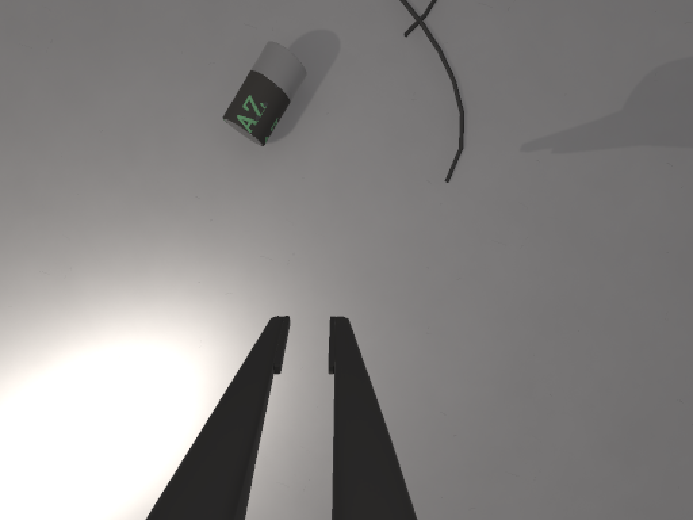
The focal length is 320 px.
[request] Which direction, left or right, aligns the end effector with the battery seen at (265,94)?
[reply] left
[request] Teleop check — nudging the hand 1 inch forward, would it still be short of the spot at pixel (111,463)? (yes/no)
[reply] yes
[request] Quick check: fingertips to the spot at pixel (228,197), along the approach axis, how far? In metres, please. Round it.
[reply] 0.15
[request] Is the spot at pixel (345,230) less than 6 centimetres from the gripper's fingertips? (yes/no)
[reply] no
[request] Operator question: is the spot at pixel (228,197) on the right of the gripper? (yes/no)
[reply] no
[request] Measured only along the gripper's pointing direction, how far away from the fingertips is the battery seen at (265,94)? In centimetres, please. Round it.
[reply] 15
